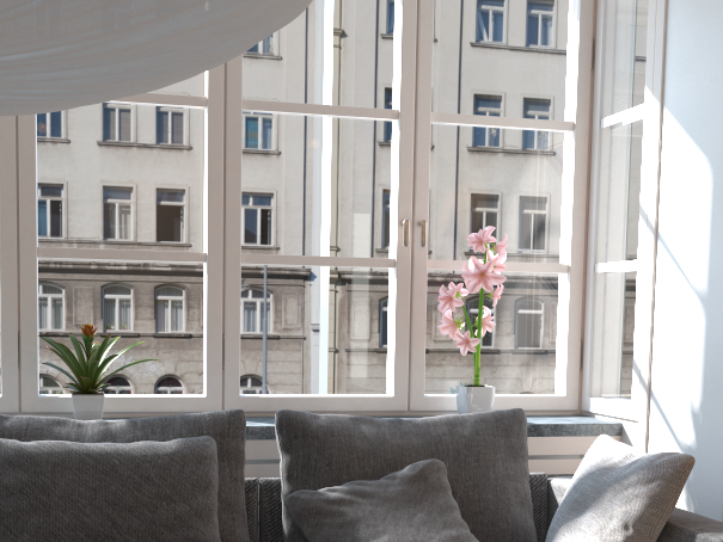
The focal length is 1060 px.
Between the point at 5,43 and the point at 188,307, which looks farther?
the point at 188,307

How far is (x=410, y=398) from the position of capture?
153 inches

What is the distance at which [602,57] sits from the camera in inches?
160

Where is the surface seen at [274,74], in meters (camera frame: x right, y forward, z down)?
(-4.61, 57.51, -10.23)

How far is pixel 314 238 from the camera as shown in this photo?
187 feet

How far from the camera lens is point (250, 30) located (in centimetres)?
137

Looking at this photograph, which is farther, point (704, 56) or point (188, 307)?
point (188, 307)

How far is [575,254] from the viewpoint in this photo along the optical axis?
4.08m

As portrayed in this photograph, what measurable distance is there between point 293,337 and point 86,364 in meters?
53.4

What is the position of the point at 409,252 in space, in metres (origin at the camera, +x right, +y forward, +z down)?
(0.17, 3.90, -0.06)

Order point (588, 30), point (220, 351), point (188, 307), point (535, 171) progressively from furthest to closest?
1. point (188, 307)
2. point (535, 171)
3. point (588, 30)
4. point (220, 351)

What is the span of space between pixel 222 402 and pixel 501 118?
4.81ft

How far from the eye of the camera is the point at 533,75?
176ft

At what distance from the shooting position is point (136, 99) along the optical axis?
3685 millimetres

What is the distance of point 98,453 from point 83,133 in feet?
187

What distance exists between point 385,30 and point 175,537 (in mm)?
53466

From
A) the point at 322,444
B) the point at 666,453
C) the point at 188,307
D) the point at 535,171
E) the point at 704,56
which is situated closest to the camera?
the point at 666,453

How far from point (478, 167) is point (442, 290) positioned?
1993 inches

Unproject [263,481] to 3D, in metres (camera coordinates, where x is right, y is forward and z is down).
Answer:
(-0.30, 3.19, 0.65)

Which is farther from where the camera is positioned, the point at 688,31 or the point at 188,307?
the point at 188,307

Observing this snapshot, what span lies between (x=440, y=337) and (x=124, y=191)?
18.8m

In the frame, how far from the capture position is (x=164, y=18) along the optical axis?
121 cm

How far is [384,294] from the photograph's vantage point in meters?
54.1
